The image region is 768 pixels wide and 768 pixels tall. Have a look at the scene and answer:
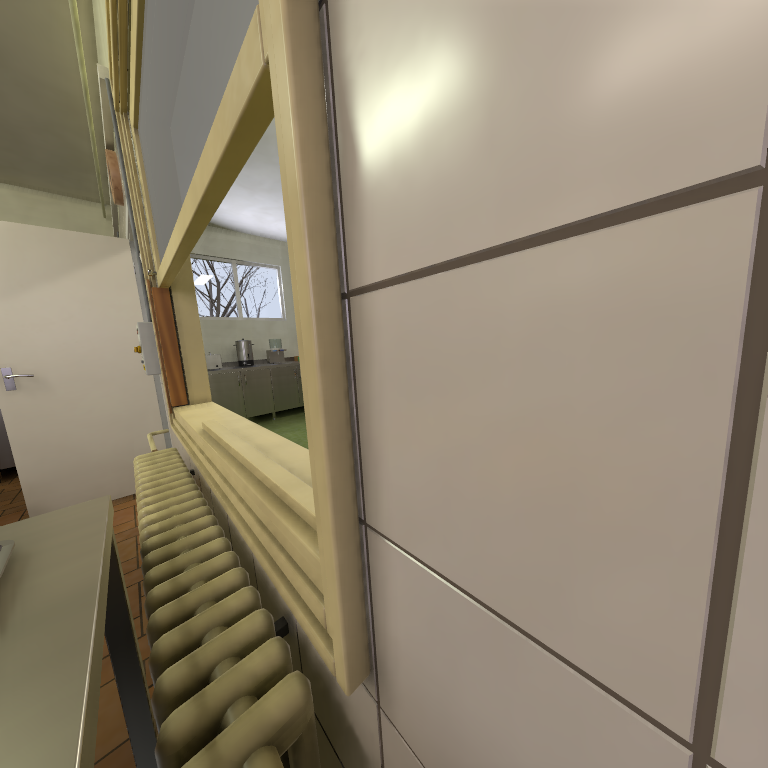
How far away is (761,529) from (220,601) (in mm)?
595

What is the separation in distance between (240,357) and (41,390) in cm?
246.2

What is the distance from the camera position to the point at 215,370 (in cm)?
377.5

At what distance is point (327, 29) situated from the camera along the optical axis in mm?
197

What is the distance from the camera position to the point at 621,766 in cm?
12.4

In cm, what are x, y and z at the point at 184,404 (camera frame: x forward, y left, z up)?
(121.8, 87.5, -9.0)

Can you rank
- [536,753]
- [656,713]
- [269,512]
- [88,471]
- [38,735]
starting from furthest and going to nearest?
[88,471]
[269,512]
[38,735]
[536,753]
[656,713]

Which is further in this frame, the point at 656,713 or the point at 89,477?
the point at 89,477

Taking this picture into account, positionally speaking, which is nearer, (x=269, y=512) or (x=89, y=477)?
(x=269, y=512)

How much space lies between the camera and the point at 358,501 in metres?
0.253

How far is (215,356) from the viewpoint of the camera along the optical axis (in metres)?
3.934

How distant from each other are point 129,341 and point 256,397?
203.9 cm

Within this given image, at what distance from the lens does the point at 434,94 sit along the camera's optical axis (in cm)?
14.4

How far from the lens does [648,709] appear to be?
114 millimetres

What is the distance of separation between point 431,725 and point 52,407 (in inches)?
114.11

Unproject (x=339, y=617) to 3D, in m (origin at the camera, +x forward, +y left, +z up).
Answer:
(0.249, 0.040, -0.209)

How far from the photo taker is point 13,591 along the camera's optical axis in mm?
346

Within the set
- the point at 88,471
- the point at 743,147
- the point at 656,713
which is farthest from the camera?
the point at 88,471

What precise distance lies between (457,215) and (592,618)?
201mm

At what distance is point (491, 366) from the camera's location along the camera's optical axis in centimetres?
14.2

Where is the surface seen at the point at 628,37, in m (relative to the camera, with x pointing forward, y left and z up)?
(0.092, -0.081, 0.114)

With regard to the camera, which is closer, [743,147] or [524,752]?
[743,147]

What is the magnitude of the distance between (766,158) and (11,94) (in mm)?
3866
